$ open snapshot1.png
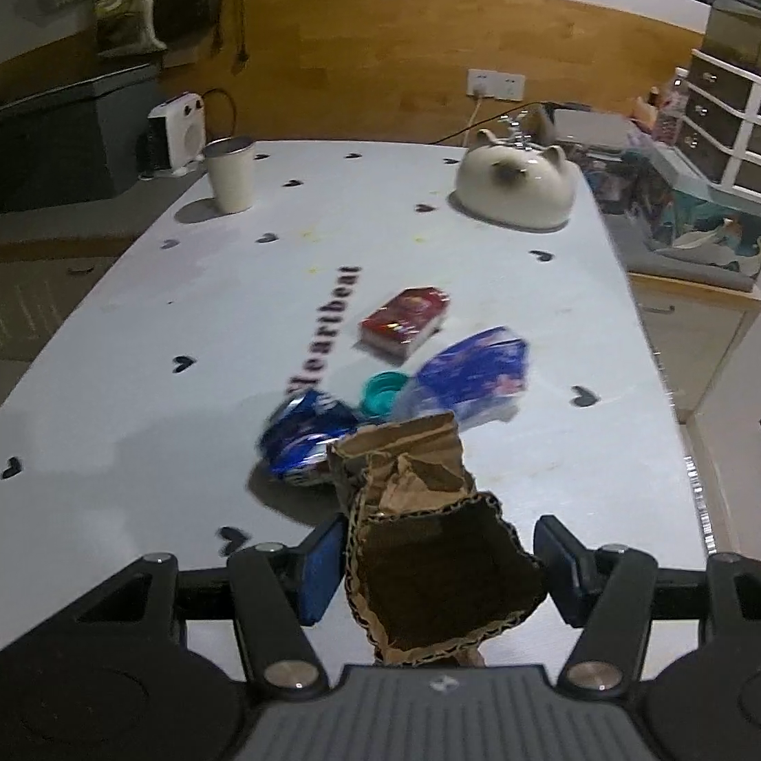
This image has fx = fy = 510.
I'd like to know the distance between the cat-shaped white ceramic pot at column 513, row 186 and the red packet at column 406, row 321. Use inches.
12.0 inches

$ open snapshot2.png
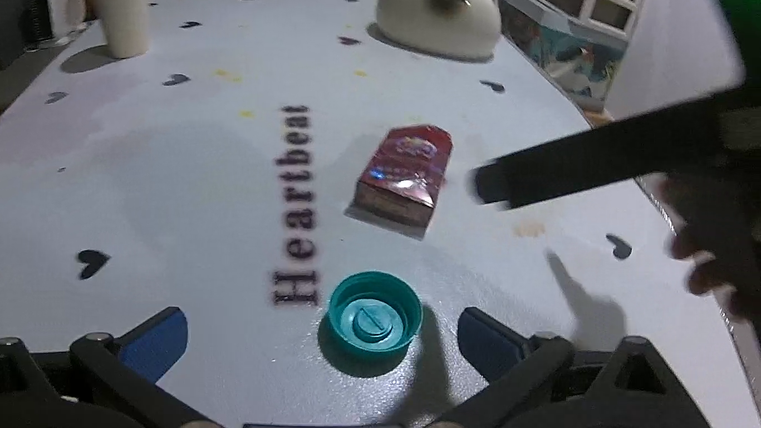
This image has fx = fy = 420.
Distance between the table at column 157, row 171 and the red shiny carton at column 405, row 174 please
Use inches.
7.5 inches

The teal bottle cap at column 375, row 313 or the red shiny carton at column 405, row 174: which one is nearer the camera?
The teal bottle cap

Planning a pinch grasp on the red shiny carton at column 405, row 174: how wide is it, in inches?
2.1 inches

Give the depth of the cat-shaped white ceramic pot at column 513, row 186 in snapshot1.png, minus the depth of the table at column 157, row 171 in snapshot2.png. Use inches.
13.6 inches

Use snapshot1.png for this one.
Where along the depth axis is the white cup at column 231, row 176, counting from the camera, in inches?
25.6 inches

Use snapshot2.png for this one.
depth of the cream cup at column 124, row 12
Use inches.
16.7 inches

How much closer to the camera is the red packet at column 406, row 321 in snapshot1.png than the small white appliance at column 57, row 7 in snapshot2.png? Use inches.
19.2 inches

